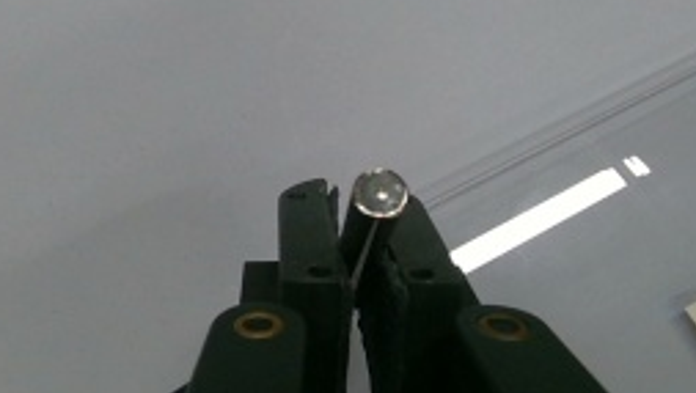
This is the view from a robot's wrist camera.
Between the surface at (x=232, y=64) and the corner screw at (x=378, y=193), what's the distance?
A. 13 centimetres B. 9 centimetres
A
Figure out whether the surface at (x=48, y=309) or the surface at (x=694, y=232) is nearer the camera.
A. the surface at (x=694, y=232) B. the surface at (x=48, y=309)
B
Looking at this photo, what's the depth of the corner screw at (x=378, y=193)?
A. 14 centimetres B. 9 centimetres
B
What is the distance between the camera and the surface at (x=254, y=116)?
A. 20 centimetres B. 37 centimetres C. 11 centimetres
A
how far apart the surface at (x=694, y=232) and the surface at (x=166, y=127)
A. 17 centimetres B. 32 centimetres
A
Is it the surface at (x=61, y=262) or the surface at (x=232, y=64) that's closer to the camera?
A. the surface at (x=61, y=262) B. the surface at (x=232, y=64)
A
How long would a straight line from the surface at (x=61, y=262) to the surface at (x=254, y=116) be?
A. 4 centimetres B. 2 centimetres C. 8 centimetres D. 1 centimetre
C
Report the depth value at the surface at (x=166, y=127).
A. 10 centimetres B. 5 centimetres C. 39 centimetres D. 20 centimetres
D
